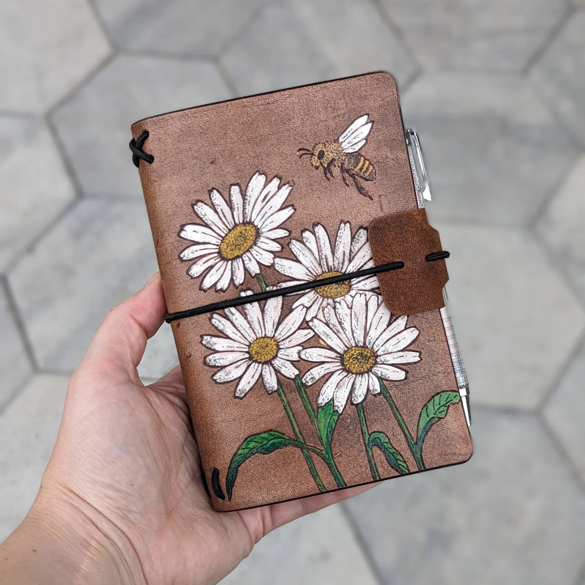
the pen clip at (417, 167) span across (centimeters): 0.6
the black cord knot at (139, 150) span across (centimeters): 0.8
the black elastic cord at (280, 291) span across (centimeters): 0.3
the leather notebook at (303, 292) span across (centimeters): 11.0
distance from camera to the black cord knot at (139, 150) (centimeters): 35.5
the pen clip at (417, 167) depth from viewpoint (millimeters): 382
